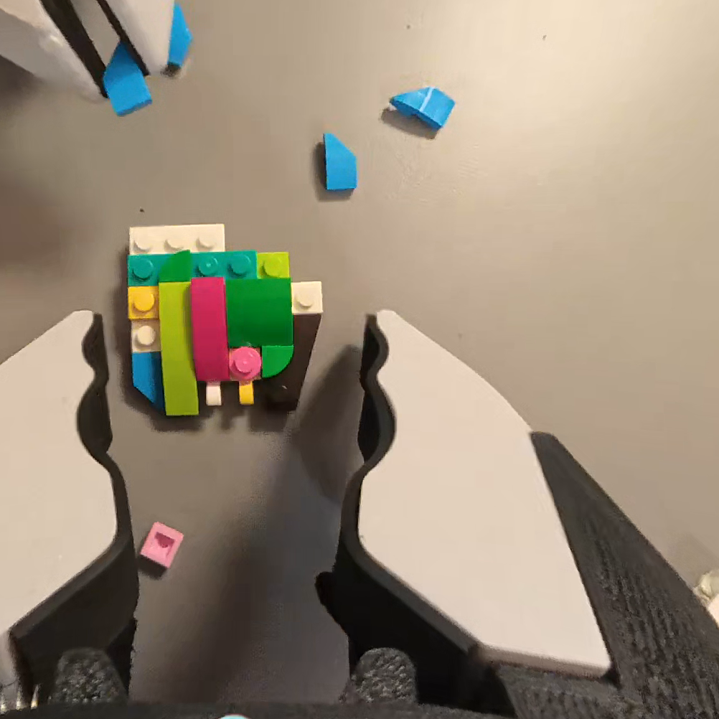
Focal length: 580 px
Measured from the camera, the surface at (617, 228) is 17.0 cm away.
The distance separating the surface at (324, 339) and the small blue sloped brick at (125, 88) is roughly 7.6 cm.
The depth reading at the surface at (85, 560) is 6.5 cm.
